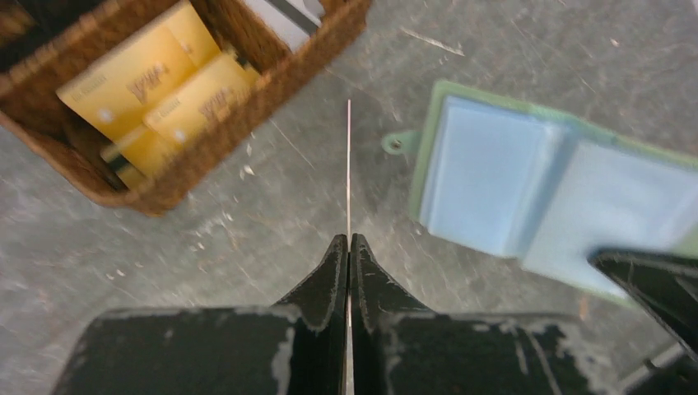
The camera's distance to the spot at pixel [628, 76] is greater than its distance to the spot at pixel [666, 274] by 8.9 inches.
In terms of distance to the camera, between the tan-orange credit card at [348, 164] and the spot at pixel [536, 217] the larger belongs to the tan-orange credit card at [348, 164].
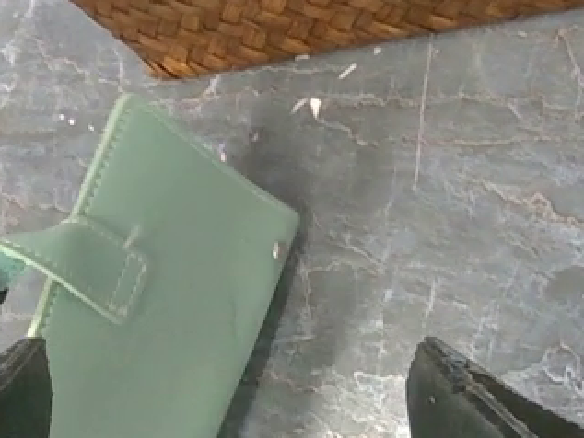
The camera's distance to the spot at pixel [319, 218] is greater than its distance to the spot at pixel [183, 346] by 2.2 inches.
